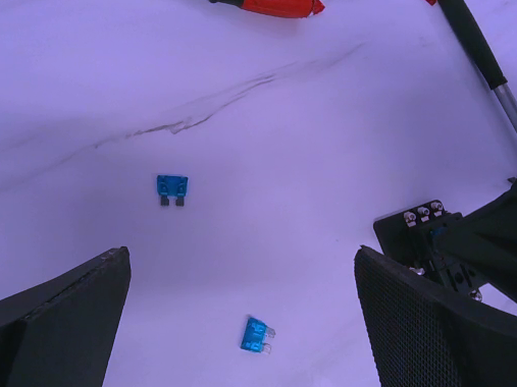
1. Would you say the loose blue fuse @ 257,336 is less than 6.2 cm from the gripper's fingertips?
nope
